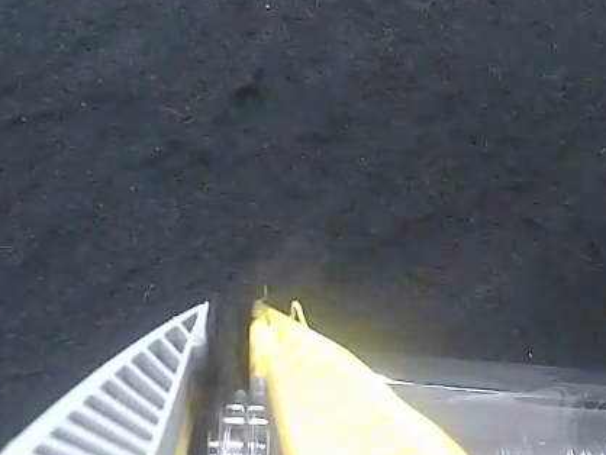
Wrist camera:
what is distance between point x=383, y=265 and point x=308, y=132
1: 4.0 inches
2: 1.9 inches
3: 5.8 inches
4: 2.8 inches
2
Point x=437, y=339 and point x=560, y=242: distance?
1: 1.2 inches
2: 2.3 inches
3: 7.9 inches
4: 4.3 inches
2
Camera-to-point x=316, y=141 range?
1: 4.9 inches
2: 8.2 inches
2
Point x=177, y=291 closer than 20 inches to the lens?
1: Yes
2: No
1
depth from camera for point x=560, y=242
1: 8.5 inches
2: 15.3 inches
1
